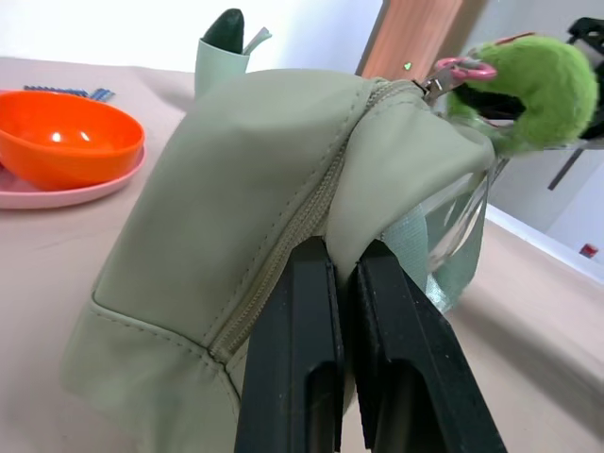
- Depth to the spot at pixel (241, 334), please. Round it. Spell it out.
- Four inches
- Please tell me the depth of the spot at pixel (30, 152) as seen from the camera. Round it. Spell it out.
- Ten inches
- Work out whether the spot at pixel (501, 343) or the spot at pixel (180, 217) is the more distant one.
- The spot at pixel (501, 343)
